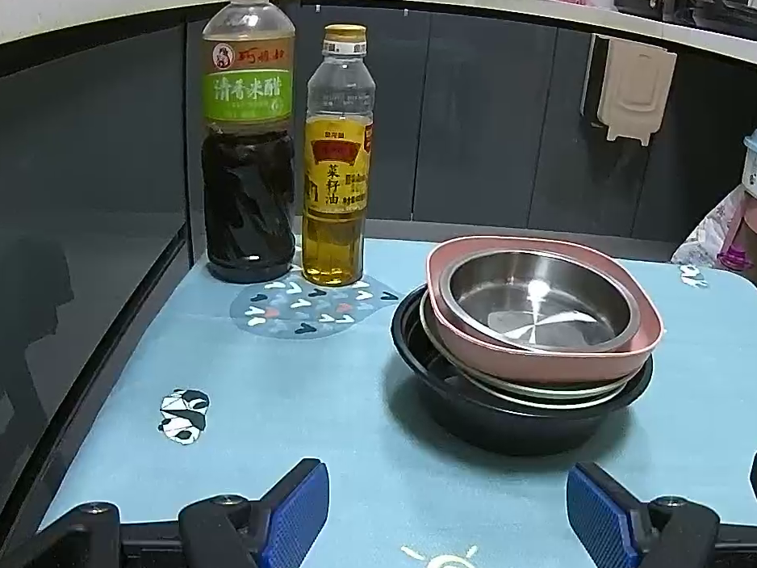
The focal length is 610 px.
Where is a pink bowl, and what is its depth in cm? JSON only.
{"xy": [513, 363], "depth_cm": 31.6}
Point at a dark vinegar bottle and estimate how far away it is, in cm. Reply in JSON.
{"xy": [248, 43], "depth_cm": 39.4}
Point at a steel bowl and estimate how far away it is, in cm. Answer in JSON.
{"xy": [522, 298], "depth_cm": 40.1}
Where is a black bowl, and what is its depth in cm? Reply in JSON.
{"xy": [499, 426], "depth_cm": 33.5}
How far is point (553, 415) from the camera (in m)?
0.317
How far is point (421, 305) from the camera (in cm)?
37.3
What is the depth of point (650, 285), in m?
0.585
